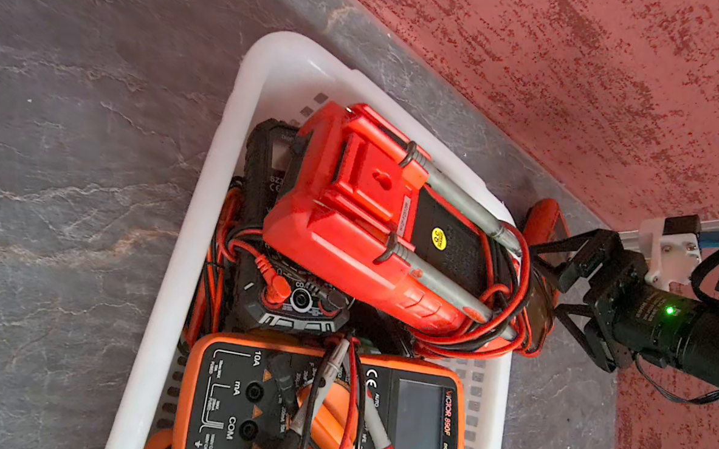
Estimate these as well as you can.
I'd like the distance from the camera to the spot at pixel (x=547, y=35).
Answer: ~46.5 centimeters.
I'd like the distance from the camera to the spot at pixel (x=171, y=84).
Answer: ~28.2 centimeters.
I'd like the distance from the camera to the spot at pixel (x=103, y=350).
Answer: ~22.6 centimeters.
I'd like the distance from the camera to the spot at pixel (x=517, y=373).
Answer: ~53.3 centimeters.
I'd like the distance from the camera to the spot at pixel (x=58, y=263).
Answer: ~21.8 centimeters.
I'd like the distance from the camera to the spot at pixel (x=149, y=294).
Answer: ~24.9 centimeters.
